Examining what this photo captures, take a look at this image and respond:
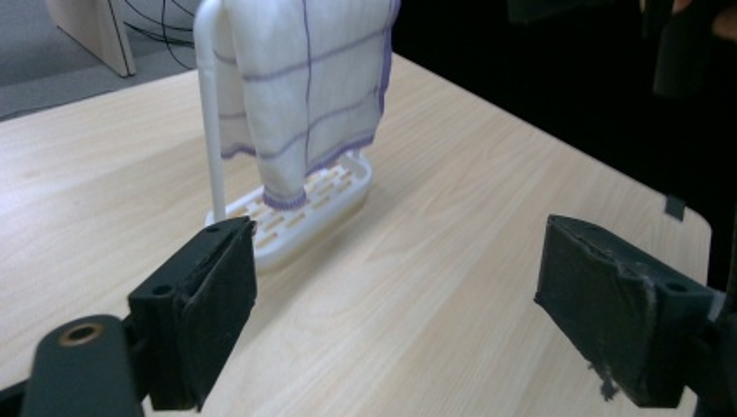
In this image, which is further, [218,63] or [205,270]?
[218,63]

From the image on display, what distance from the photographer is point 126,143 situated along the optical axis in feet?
1.170

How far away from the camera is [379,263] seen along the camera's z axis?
317 millimetres

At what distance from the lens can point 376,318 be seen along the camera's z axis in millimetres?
281

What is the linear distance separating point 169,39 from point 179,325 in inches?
80.83

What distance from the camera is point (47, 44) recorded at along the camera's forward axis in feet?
5.027

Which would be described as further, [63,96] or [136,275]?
[63,96]

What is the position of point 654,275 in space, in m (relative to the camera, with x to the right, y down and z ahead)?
(0.051, 0.012, 0.066)

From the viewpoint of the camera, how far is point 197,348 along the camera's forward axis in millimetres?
69

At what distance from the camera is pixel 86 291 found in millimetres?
252

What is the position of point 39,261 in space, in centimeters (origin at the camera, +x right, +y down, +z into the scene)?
(-22.8, 3.8, 25.9)

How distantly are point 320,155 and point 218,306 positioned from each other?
0.194 metres

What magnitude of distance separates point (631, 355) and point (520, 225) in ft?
1.104

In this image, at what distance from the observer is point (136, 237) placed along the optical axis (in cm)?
28.9

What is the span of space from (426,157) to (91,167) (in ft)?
1.081

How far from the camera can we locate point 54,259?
0.263m

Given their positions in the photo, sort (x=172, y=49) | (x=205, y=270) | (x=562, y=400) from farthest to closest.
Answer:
(x=172, y=49) → (x=562, y=400) → (x=205, y=270)
